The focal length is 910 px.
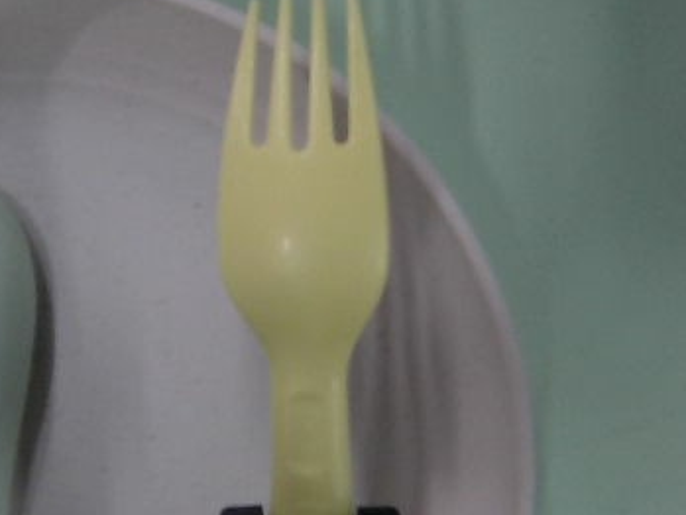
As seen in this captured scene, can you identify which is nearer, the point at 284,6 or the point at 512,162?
the point at 284,6

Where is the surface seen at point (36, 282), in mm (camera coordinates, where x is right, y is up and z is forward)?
(-65, -5, 189)

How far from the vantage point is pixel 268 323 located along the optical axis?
157 millimetres

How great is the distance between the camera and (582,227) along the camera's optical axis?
0.686ft

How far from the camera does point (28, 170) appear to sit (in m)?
0.19

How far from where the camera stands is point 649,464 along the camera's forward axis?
8.41 inches

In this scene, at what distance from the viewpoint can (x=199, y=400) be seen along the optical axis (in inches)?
7.84

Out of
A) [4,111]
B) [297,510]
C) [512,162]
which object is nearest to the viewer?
[297,510]

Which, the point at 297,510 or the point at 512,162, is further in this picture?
the point at 512,162

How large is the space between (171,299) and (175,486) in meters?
0.04

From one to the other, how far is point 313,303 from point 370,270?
1.2 centimetres

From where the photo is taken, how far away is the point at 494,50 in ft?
0.67

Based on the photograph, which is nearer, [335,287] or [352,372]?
[335,287]

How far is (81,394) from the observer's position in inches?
7.72

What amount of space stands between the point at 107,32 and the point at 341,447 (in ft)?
0.30

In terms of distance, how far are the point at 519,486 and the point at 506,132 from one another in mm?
76

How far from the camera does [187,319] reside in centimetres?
19.8

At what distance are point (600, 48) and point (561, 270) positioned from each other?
0.05 m

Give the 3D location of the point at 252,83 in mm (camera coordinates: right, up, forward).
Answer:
(-16, 31, 162)

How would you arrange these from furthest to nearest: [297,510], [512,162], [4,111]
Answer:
[512,162] > [4,111] > [297,510]

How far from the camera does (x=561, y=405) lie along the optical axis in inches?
8.29

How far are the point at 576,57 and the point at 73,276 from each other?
0.12m

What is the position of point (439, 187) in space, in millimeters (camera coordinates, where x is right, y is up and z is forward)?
(18, 13, 172)
